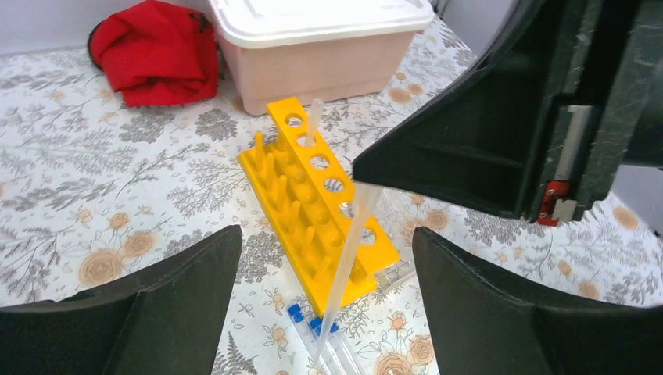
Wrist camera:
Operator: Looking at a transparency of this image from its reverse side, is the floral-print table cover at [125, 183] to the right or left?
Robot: right
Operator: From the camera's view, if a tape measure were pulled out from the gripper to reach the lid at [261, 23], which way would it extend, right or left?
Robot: left
